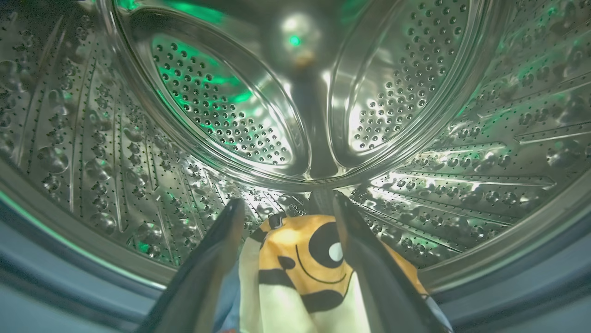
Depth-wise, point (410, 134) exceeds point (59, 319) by 23.9cm.
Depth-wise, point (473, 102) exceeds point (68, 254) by 15.1cm.
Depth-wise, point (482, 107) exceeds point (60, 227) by 13.5cm.
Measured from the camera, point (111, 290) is 14.7cm away.
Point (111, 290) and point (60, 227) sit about 5.6cm from each other.
